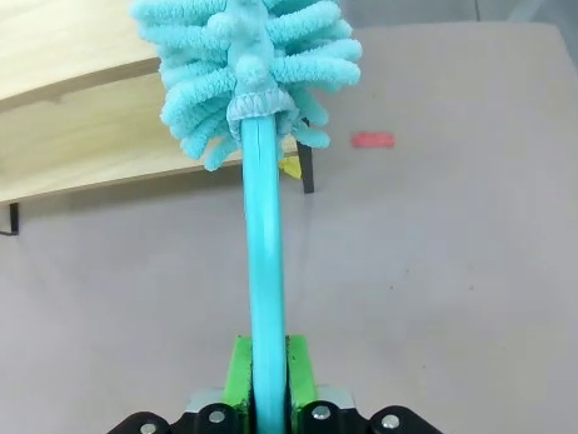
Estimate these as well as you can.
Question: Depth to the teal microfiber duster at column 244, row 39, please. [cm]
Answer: roughly 12.3 centimeters

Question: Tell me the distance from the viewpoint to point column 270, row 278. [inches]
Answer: roughly 4.9 inches

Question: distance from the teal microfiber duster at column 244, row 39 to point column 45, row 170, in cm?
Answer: roughly 32.8 centimeters

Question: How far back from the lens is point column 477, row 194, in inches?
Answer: roughly 20.2 inches

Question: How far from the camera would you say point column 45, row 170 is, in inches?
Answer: roughly 14.7 inches

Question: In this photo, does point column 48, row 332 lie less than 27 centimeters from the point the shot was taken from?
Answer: nope

